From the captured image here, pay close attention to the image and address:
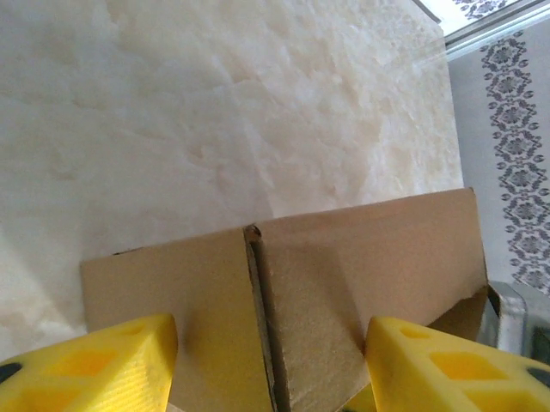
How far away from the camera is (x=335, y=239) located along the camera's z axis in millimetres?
94

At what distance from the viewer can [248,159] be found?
0.900 ft

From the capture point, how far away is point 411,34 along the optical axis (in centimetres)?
53.3

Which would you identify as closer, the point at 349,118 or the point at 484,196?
the point at 349,118

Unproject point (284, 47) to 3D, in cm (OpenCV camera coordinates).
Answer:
(1.4, -15.4, 32.2)

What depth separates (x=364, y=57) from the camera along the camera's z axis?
0.42 m

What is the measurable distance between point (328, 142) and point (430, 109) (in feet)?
0.96

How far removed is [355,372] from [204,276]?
0.163 feet

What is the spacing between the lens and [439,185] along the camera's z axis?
0.53 m

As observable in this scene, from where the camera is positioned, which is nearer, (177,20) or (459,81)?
(177,20)

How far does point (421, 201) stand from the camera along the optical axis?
136 millimetres

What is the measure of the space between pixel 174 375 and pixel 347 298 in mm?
60

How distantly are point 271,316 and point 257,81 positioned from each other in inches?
10.06

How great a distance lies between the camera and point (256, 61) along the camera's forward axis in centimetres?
29.5

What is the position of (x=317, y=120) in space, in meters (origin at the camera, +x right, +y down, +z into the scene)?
(0.049, -0.089, 0.342)

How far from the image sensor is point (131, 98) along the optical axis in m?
0.22

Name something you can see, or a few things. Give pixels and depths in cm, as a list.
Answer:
- upright cardboard wall (369, 258): 10.4 cm

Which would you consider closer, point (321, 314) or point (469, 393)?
point (469, 393)
